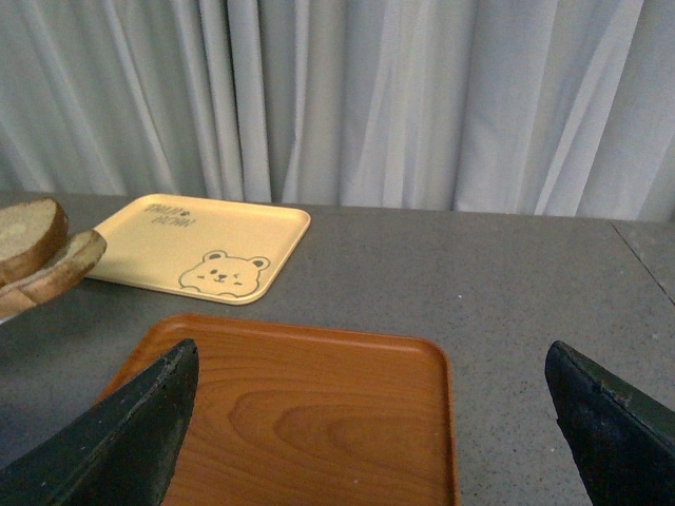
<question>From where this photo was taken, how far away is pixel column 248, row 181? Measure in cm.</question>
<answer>approximately 69.8cm</answer>
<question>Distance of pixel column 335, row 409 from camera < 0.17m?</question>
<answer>no</answer>
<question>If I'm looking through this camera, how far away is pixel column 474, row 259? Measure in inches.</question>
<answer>approximately 22.2in</answer>
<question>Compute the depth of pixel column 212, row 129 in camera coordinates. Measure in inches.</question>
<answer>approximately 25.9in</answer>
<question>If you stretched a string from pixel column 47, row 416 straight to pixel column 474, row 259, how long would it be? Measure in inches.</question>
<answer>approximately 19.7in</answer>
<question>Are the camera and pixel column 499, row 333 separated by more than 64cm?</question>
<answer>no</answer>
